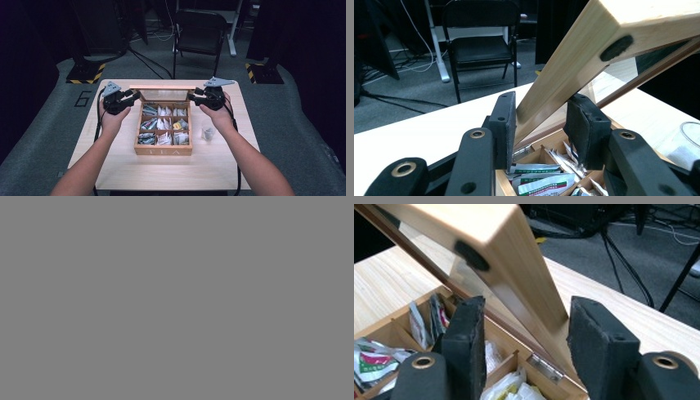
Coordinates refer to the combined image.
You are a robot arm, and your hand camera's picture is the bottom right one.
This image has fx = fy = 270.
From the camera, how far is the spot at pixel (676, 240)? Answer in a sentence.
Its depth is about 1.79 m.
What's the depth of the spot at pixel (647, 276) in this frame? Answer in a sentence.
It's about 1.52 m away.
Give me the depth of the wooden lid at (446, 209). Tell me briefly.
Maybe 0.06 m.
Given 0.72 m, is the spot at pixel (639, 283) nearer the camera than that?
nope
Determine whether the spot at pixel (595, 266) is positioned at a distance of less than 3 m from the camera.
yep
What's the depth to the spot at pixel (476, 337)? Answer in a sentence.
I'd estimate 0.07 m.
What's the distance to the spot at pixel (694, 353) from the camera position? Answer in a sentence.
Its depth is about 0.38 m.
